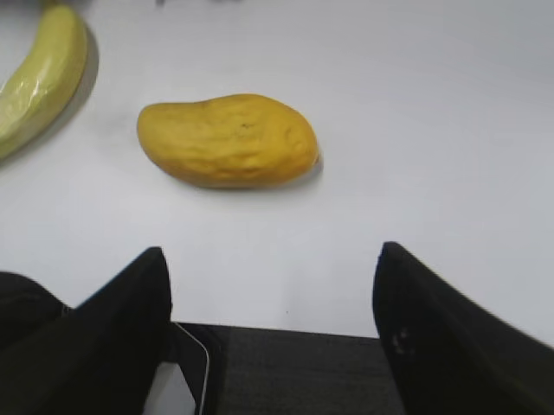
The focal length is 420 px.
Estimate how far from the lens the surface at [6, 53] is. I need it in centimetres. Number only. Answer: 30.7
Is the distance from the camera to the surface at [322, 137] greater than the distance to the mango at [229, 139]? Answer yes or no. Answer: yes
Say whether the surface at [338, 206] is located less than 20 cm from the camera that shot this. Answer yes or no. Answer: no
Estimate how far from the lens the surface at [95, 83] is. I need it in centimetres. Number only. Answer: 30.9
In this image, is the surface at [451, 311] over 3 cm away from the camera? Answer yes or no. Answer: yes
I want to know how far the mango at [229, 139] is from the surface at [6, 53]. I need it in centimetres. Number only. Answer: 18.9
